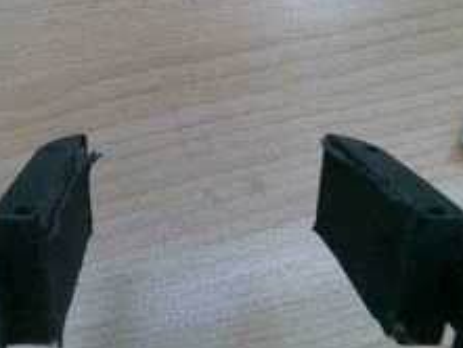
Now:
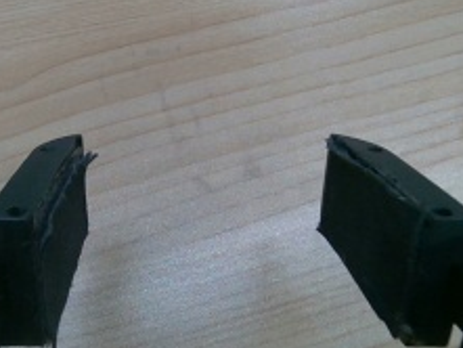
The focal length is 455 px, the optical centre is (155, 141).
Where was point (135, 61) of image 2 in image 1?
[152, 84]
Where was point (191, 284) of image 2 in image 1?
[199, 284]
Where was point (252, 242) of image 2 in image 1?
[254, 249]
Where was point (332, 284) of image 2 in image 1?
[326, 288]
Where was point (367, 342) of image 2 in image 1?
[358, 342]
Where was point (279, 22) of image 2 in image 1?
[284, 53]
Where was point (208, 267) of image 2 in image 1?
[214, 270]
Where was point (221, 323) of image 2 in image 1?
[224, 320]
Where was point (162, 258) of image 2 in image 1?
[173, 261]
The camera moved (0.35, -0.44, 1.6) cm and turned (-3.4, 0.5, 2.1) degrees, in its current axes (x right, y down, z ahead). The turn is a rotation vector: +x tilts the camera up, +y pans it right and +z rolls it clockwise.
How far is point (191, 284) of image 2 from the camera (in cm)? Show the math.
Same point in image 1: (199, 284)
Lens distortion: small
Without the rotation = (199, 284) rotated by (3.4, -0.5, -2.1) degrees = (199, 253)
Disparity in y = 253 - 284 = -31 px
Pixels from centre = 253 - 141 = 112 px
Depth = (focal length × move down - pixels from centre × move ahead) / disparity = (455 × (-0.44) - 112 × 1.6) / (-31) = (-200.2 - 179.2) / (-31) = -379.4 / (-31) = 12.2 cm
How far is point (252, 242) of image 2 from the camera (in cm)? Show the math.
Same point in image 1: (254, 249)
Lens distortion: small
Without the rotation = (254, 249) rotated by (3.4, -0.5, -2.1) degrees = (252, 217)
Disparity in y = 217 - 242 = -25 px
Pixels from centre = 217 - 141 = 76 px
Depth = (focal length × move down - pixels from centre × move ahead) / disparity = (455 × (-0.44) - 76 × 1.6) / (-25) = (-200.2 - 121.6) / (-25) = -321.8 / (-25) = 12.9 cm
